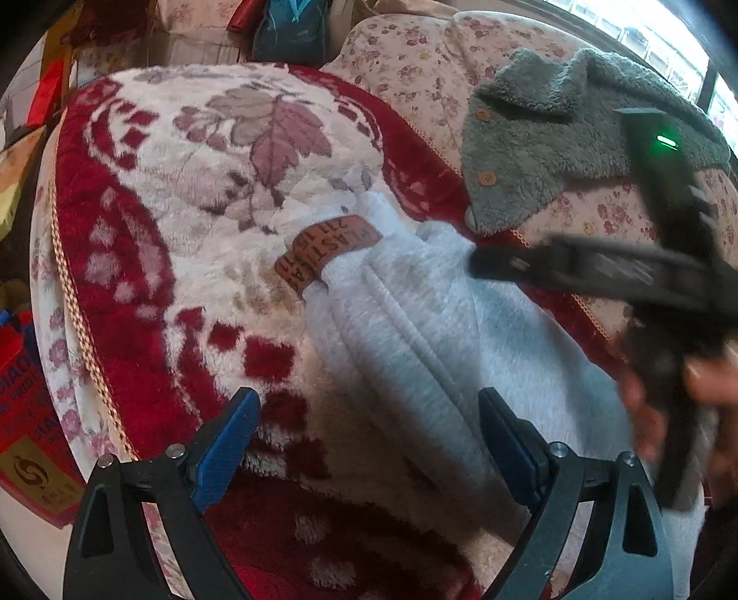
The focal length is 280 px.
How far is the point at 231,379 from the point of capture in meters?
0.139

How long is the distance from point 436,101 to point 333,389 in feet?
1.672

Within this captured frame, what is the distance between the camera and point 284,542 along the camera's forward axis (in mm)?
92

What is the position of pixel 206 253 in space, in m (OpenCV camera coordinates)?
(-0.131, -0.046, 0.200)

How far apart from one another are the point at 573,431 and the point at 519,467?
4.93 inches

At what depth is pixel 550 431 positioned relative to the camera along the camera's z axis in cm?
13.5

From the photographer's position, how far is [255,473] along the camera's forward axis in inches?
4.31

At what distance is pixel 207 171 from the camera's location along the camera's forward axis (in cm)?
19.6

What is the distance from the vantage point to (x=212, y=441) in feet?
0.237

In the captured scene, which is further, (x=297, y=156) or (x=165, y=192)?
(x=297, y=156)

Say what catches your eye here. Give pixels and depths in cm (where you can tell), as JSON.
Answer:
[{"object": "pale grey fleece pants", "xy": [415, 323]}, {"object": "grey sherpa jacket", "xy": [544, 139], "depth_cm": 31.3}]

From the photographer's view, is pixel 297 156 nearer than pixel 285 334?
No

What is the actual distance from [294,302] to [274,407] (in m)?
0.078

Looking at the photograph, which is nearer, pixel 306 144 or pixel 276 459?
pixel 276 459

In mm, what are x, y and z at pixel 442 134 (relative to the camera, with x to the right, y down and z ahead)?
(126, -297, 400)

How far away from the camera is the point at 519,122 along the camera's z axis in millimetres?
336

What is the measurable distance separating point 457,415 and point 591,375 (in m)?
0.167

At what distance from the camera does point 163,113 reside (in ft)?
0.546
